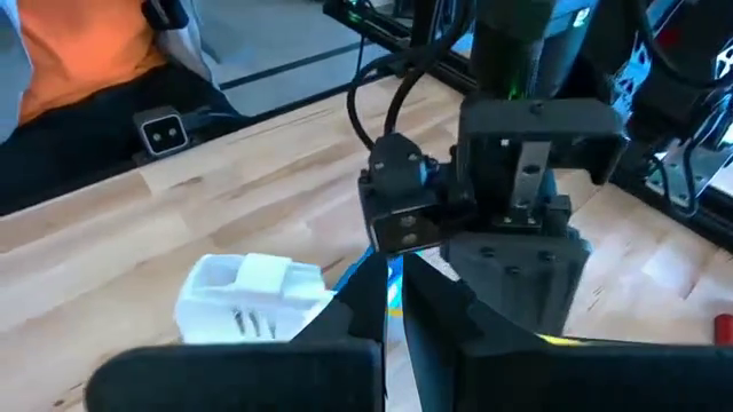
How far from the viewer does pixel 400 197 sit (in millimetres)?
207

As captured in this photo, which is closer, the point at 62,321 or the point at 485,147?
the point at 485,147

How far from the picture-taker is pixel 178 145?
0.451 meters

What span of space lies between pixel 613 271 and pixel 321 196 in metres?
0.326

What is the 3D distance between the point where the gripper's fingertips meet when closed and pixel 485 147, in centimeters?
6.8

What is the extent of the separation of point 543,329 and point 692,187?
17.09 inches

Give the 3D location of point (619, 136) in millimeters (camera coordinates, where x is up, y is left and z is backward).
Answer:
(24, -85, -126)

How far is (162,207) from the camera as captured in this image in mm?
399

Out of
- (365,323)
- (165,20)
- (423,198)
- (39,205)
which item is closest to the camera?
(365,323)

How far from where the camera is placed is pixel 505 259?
0.558 feet

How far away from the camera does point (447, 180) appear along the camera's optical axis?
20.1 centimetres

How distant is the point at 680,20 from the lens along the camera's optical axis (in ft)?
1.139

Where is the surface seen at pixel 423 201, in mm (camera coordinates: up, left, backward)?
(3, -30, -204)

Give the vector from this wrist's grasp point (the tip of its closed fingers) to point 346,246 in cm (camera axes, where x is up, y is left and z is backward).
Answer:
(-2.2, 3.4, -27.6)

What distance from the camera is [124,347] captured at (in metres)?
0.299

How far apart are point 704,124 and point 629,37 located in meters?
0.260

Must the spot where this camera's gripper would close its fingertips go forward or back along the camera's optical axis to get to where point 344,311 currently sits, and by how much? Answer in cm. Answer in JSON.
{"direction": "back", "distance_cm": 3.9}

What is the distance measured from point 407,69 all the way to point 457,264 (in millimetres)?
528

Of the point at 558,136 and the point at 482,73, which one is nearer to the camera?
the point at 558,136

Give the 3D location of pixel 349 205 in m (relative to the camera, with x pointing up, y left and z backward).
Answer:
(0.002, 0.022, -0.425)

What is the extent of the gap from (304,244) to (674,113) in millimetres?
424

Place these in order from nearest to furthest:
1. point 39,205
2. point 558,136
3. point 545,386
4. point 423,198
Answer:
point 545,386 → point 558,136 → point 423,198 → point 39,205

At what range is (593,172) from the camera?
14.4 cm

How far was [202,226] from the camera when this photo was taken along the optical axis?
38.7 cm

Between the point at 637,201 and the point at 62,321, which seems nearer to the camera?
the point at 62,321

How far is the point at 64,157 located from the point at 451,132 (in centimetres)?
49.4

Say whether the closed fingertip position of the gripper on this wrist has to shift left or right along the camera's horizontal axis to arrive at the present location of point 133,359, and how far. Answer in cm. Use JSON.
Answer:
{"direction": "left", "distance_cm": 3.3}
